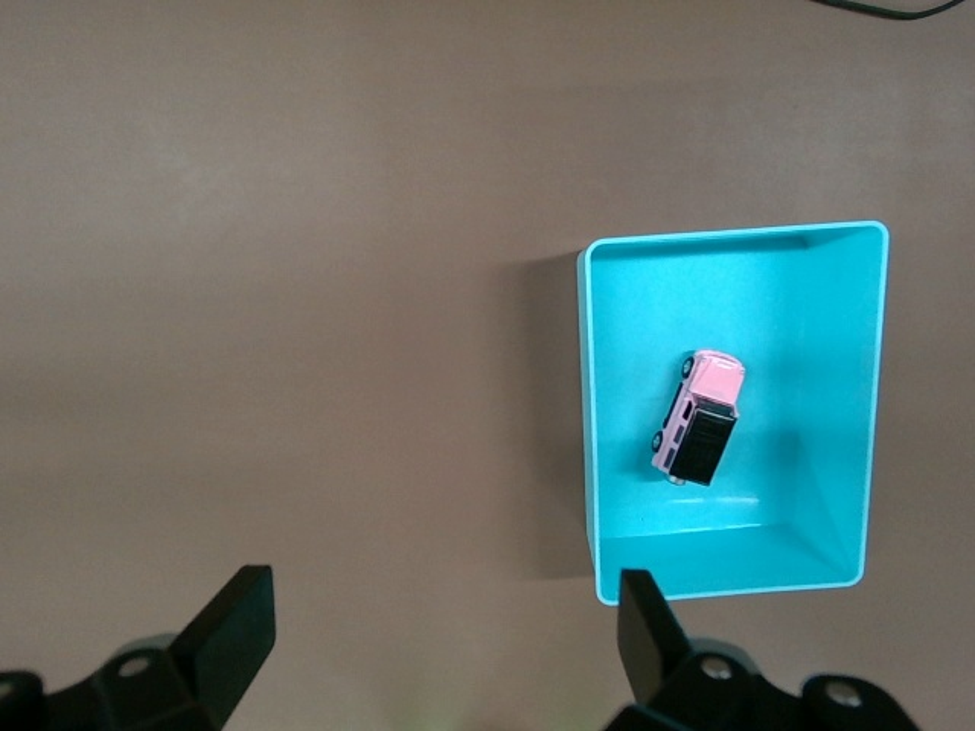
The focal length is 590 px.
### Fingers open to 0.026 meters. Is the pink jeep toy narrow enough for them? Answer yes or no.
No

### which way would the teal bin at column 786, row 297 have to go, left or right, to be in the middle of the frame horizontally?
Left

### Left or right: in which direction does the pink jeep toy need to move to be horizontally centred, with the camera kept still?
Left

